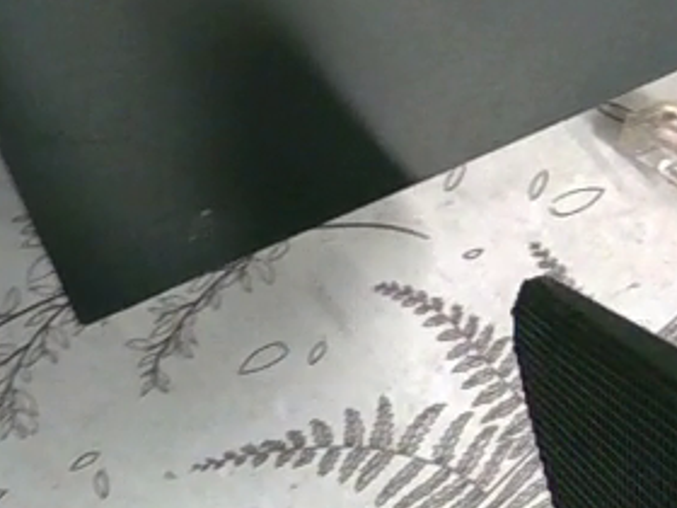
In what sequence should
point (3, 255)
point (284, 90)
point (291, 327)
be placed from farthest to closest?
point (291, 327) → point (3, 255) → point (284, 90)

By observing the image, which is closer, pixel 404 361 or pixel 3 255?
pixel 3 255

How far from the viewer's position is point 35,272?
0.157 metres

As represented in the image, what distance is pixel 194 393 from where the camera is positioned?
173 millimetres

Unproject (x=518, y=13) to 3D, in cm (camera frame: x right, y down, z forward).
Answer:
(2.3, -3.2, 13.8)

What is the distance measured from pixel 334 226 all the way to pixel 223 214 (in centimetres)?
3.8

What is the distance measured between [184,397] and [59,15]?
0.247 ft

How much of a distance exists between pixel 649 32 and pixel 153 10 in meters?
0.069

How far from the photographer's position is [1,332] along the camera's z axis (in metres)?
0.159

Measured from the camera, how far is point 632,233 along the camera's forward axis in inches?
7.48

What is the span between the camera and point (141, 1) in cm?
12.2

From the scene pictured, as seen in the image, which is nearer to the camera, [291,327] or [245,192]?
[245,192]

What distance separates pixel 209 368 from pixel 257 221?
0.144 ft

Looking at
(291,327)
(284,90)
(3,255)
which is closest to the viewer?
(284,90)

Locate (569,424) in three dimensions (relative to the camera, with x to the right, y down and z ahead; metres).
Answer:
(0.028, 0.020, 0.133)

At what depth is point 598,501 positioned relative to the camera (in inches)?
4.89

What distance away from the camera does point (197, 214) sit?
13.4 cm

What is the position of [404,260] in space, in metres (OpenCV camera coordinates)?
(0.010, 0.001, 0.177)

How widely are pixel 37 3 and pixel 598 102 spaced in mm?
77

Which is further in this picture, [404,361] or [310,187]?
[404,361]

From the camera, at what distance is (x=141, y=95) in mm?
126

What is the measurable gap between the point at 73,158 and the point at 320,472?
8.4 centimetres

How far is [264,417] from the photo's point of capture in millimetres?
179
